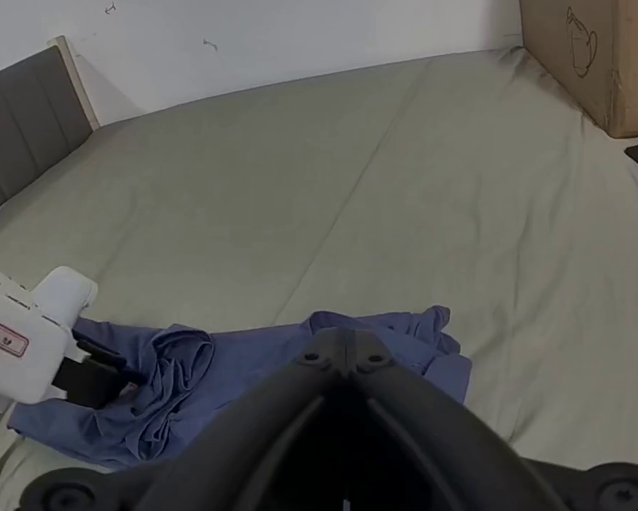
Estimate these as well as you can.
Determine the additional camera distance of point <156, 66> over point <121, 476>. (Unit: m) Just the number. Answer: 1.109
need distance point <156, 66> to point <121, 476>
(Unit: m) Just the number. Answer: 1.386
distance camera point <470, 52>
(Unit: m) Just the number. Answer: 0.953
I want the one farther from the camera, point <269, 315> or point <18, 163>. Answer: point <18, 163>
